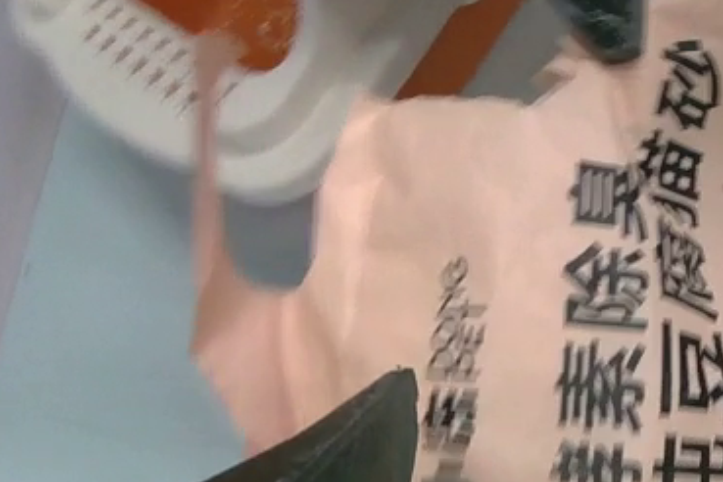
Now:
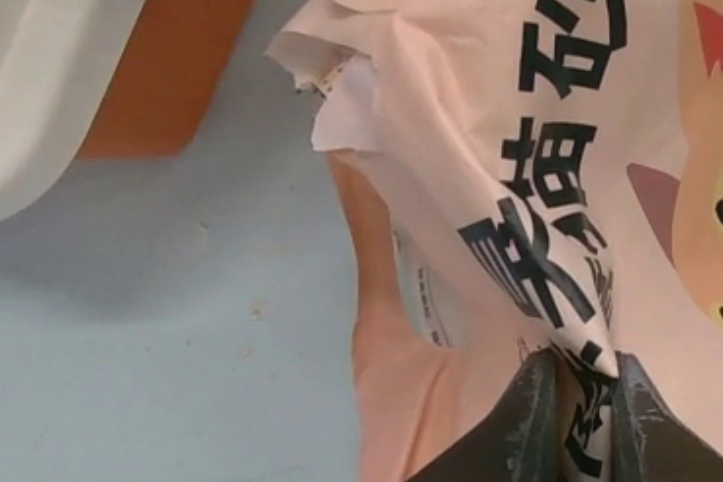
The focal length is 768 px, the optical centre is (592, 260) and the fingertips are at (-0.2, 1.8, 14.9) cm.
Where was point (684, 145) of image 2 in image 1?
out of view
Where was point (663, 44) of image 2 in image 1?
out of view
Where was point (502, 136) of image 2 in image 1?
[642, 136]
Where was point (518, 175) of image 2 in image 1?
[648, 161]
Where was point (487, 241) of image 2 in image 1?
[625, 197]
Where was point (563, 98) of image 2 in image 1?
[683, 130]
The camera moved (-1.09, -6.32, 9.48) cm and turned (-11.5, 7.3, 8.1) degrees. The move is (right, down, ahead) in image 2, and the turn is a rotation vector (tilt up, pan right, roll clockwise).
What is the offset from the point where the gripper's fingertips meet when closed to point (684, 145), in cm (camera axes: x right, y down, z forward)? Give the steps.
Same point in image 1: out of view, so can't triangulate
Depth ≈ 17.4 cm
Right of the camera = (x - centre x) * depth / focal length = (684 - 592) * 17.4 / 768 = 2.1 cm
Down from the camera = (y - centre y) * depth / focal length = (145 - 260) * 17.4 / 768 = -2.6 cm
Offset = (right, down, depth) - fingertips = (2.1, -2.6, 17.4) - (-0.2, 1.8, 14.9) = (2.3, -4.4, 2.5) cm
Is that point where the fingertips would close? no
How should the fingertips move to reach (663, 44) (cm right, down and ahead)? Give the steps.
Same point in image 1: out of view, so can't triangulate
Depth ≈ 15.6 cm
Right of the camera = (x - centre x) * depth / focal length = (663 - 592) * 15.6 / 768 = 1.4 cm
Down from the camera = (y - centre y) * depth / focal length = (44 - 260) * 15.6 / 768 = -4.4 cm
Offset = (right, down, depth) - fingertips = (1.4, -4.4, 15.6) - (-0.2, 1.8, 14.9) = (1.6, -6.2, 0.7) cm
Is that point where the fingertips would close? no
